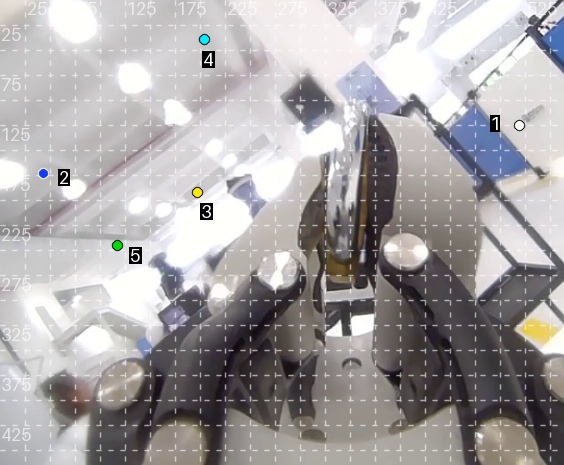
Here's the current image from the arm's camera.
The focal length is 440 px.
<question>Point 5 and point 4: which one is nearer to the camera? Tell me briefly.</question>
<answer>Point 4 is in front.</answer>
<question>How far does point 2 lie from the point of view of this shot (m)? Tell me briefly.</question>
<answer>Looks like 4.33 metres.</answer>
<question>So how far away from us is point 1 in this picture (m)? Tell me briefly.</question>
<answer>3.54 metres.</answer>
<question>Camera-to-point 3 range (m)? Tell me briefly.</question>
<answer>Roughly 6.07 metres from the viewpoint.</answer>
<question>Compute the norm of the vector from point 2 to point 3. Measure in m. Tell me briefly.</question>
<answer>Best guess: 2.04 metres.</answer>
